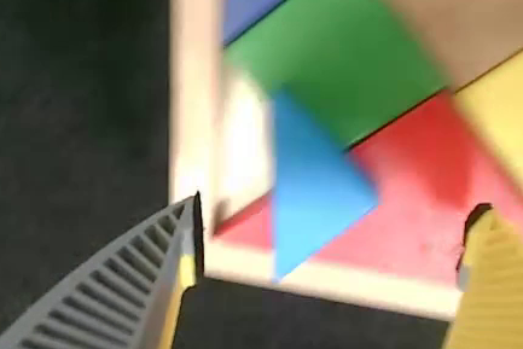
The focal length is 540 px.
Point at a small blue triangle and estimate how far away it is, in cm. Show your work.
Pixel: (324, 192)
Edges: (274, 185), (372, 185)
Apparent size = 372 − 274 = 98 px
Actual size ≈ 2.6 cm
Depth = focal length × actual size ÷ apparent size = 540 × 2.6 ÷ 98 = 14.3 cm
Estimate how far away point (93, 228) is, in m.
0.178
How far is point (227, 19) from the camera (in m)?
0.143
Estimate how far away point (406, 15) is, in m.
0.134
